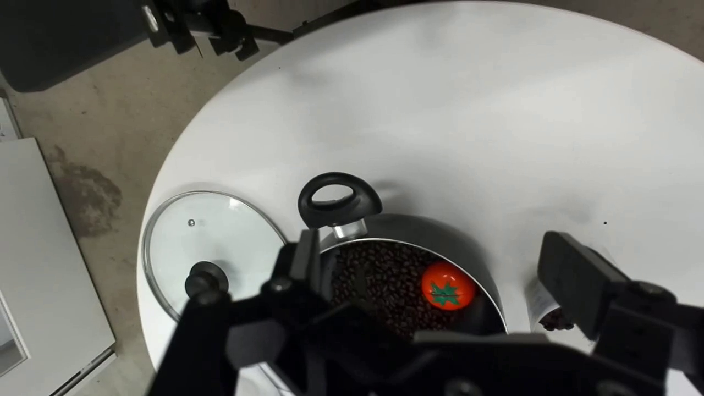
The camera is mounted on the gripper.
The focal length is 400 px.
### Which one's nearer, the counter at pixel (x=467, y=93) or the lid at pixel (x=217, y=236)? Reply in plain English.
Measured from the camera, the closer of the counter at pixel (x=467, y=93) and the lid at pixel (x=217, y=236) is the counter.

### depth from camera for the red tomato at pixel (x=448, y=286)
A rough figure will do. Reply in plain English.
The distance between the lens and the red tomato at pixel (x=448, y=286) is 18 inches.

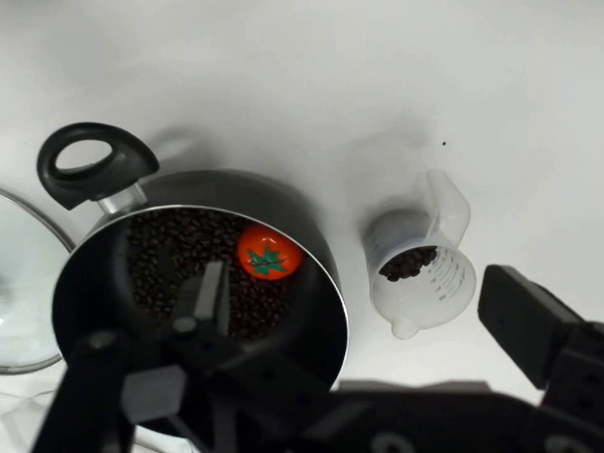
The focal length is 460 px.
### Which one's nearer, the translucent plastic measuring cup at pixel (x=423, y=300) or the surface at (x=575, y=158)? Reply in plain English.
Measured from the camera, the closer of the translucent plastic measuring cup at pixel (x=423, y=300) and the surface at (x=575, y=158) is the surface at (x=575, y=158).

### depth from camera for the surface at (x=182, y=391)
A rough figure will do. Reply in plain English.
The distance between the lens and the surface at (x=182, y=391) is 4 inches.

